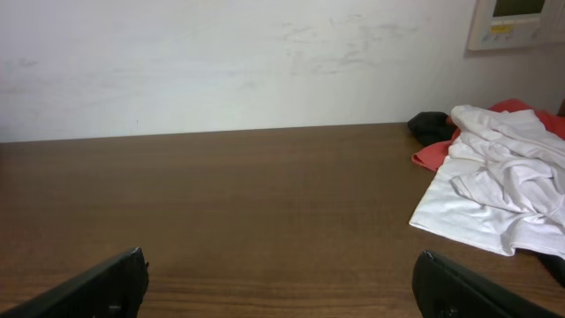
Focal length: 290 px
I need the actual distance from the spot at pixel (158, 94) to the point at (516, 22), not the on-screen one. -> 70.5 cm
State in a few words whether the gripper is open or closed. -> The gripper is open.
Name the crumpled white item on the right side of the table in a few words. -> A white cloth.
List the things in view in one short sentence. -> A brown wooden table with crumpled white, red and black cloths on it, a white wall with a pale panel with a dark screen, and two dark gripper fingers.
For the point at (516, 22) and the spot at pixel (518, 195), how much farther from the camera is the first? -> 17.9 cm
